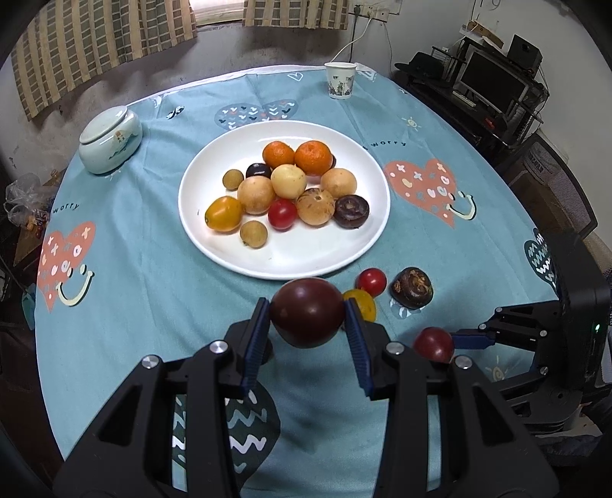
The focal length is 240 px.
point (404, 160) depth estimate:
35.5 cm
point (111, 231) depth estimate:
23.5 cm
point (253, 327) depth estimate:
9.2 cm
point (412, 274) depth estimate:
23.0 cm
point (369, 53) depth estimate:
93.1 cm
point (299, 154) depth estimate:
26.7 cm
